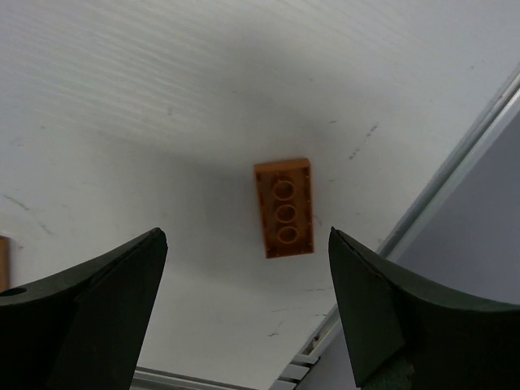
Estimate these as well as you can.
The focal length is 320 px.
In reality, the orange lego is 1.2 inches wide.
